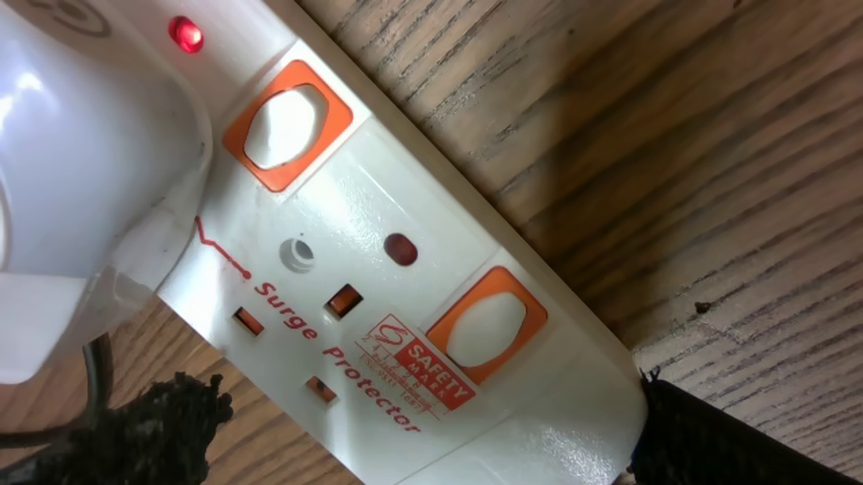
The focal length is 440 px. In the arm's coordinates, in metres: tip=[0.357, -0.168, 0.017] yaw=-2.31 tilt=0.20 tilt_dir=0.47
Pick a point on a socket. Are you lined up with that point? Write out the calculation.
Socket: at (391, 310)
Going straight down, the gripper lands at: (426, 401)
Error right in the picture ≈ -0.007 m
Error up in the picture ≈ 0.022 m
Picture right, in the arm's axes = (cos(yaw), sin(yaw)) = (cos(-2.31), sin(-2.31)) = (-0.674, -0.739)
Picture up, in the arm's axes = (-sin(yaw), cos(yaw)) = (0.739, -0.674)
Move = error right × picture right + error up × picture up = -0.007 × (-0.674, -0.739) + 0.022 × (0.739, -0.674) = (0.021, -0.010) m
Goal = tip + move = (0.357, -0.168) + (0.021, -0.010) = (0.378, -0.178) m
Distance to move = √(0.021² + (-0.010)²) = 0.023 m
Lined up (within 0.02 m)? 0.023 ≥ 0.02, so no
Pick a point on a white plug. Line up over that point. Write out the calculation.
White plug: at (68, 202)
Going straight down, the gripper lands at: (426, 401)
Error right in the picture ≈ -0.043 m
Error up in the picture ≈ 0.050 m
Picture right, in the arm's axes = (cos(yaw), sin(yaw)) = (cos(-2.31), sin(-2.31)) = (-0.674, -0.739)
Picture up, in the arm's axes = (-sin(yaw), cos(yaw)) = (0.739, -0.674)
Move = error right × picture right + error up × picture up = -0.043 × (-0.674, -0.739) + 0.050 × (0.739, -0.674) = (0.066, -0.002) m
Goal = tip + move = (0.357, -0.168) + (0.066, -0.002) = (0.423, -0.170) m
Distance to move = √(0.066² + (-0.002)²) = 0.066 m
Already lined up (within 0.02 m)? 0.066 ≥ 0.02, so no
